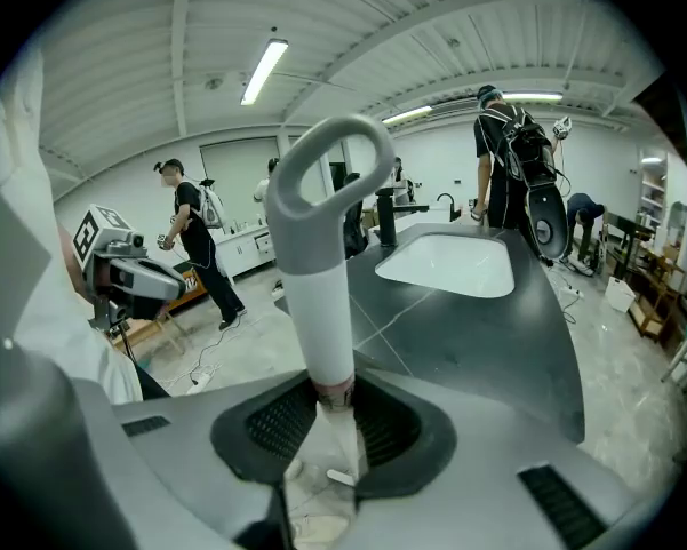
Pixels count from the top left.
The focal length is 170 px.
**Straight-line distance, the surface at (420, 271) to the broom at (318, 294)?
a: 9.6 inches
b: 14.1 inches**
b

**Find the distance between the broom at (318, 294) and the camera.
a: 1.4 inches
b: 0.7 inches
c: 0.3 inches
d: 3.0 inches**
d

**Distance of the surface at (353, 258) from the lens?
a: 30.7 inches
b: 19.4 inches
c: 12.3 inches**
b

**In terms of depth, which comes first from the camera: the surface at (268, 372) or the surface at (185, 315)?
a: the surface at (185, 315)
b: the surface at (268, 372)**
b

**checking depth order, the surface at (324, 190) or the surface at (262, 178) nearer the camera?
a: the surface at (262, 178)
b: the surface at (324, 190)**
a

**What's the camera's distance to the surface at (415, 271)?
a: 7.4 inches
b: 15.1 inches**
b

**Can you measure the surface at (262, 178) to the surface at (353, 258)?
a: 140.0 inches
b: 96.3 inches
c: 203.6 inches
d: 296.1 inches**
a

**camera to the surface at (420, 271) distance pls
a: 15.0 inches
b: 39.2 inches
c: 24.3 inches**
a

